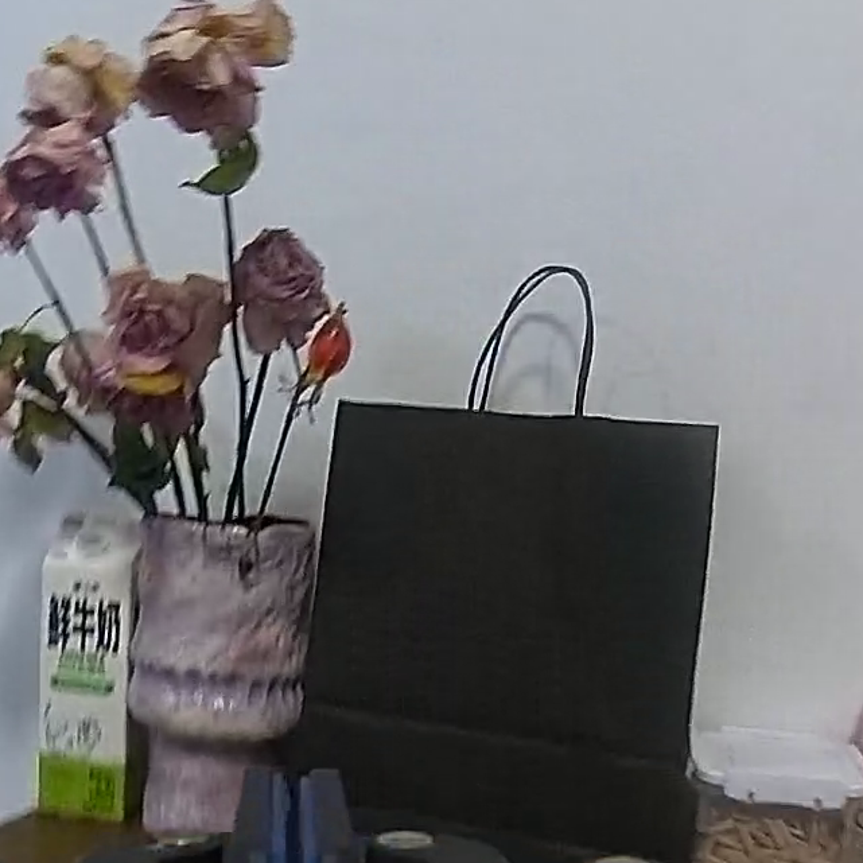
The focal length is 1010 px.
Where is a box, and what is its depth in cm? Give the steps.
Location: (86, 618)
Edge pixels: (81, 816), (92, 515)
Size in the image = sqrt((92 - 81)^2 + (816 - 515)^2) = 301 px
Real size: about 23.6 cm
Distance = focal length * real size / size in the image = 1010 * 23.6 / 301 = 79.2 cm
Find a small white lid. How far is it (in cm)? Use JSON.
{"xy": [790, 770], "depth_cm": 54.7}
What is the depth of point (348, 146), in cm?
73.8
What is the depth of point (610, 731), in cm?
57.7
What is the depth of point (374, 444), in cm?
64.0
